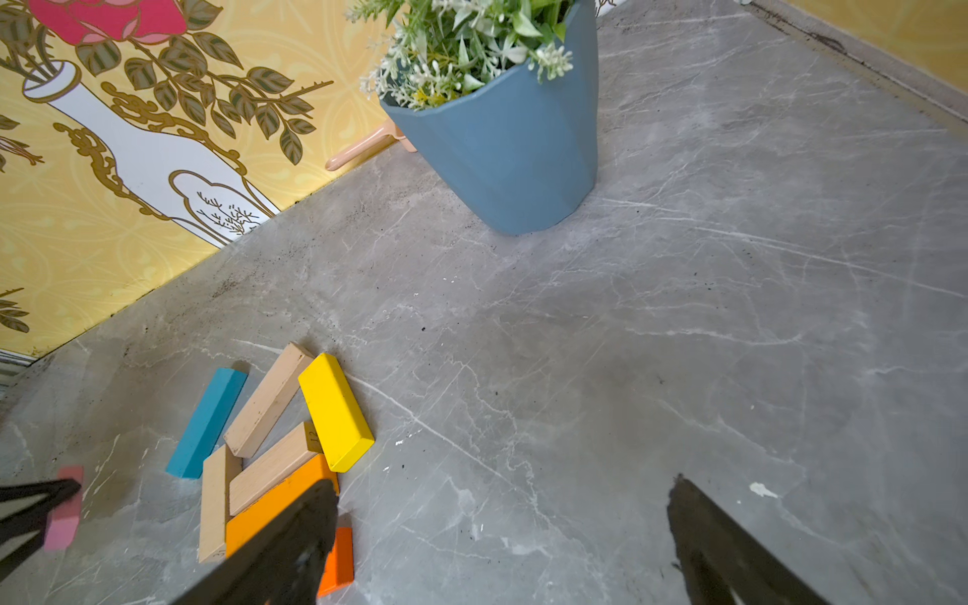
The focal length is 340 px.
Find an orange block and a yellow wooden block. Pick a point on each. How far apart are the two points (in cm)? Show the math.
Orange block: pixel (338, 574), depth ~ 20.5 cm
Yellow wooden block: pixel (344, 433), depth ~ 24.6 cm
Offset in the image plane ~ 6.6 cm
Depth offset = 24.6 - 20.5 = 4.1 cm
Distance = sqrt(offset in the image plane**2 + depth offset**2) = sqrt(6.6**2 + 4.1**2) = 7.8 cm
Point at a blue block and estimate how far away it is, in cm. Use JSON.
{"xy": [209, 417], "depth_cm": 31.4}
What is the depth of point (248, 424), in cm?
29.1
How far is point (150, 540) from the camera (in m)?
0.294
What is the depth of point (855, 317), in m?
0.176
